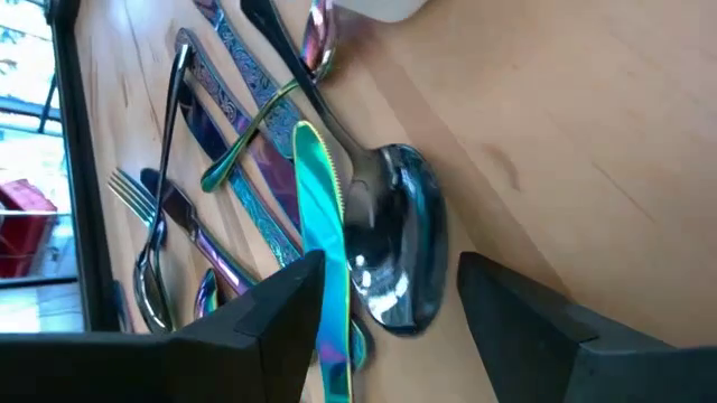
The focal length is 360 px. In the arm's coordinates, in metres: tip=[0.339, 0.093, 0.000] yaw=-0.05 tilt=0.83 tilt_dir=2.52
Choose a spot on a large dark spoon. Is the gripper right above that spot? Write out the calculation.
Large dark spoon: at (391, 252)
Where the gripper would land: (395, 268)
Error right in the picture ~ 0.006 m
Error up in the picture ~ 0.005 m
Picture right, in the arm's axes = (cos(yaw), sin(yaw)) = (cos(-0.05), sin(-0.05)) = (0.999, -0.050)
Picture up, in the arm's axes = (-sin(yaw), cos(yaw)) = (0.050, 0.999)
Move = error right * picture right + error up * picture up = 0.006 * (0.999, -0.050) + 0.005 * (0.050, 0.999) = (0.006, 0.005) m
Target = tip + move = (0.339, 0.093) + (0.006, 0.005) = (0.345, 0.098) m
Length of the move = sqrt(0.006**2 + 0.005**2) = 0.008 m
Lined up (within 0.02 m)? 0.008 < 0.02, so yes
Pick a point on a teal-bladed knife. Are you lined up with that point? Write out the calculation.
Teal-bladed knife: at (319, 224)
Where the gripper would land: (395, 268)
Error right in the picture ~ -0.035 m
Error up in the picture ~ 0.013 m
Picture right, in the arm's axes = (cos(yaw), sin(yaw)) = (cos(-0.05), sin(-0.05)) = (0.999, -0.050)
Picture up, in the arm's axes = (-sin(yaw), cos(yaw)) = (0.050, 0.999)
Move = error right * picture right + error up * picture up = -0.035 * (0.999, -0.050) + 0.013 * (0.050, 0.999) = (-0.034, 0.015) m
Target = tip + move = (0.339, 0.093) + (-0.034, 0.015) = (0.305, 0.108) m
Length of the move = sqrt((-0.034)**2 + 0.015**2) = 0.037 m
Lined up (within 0.02 m)? 0.037 >= 0.02, so no
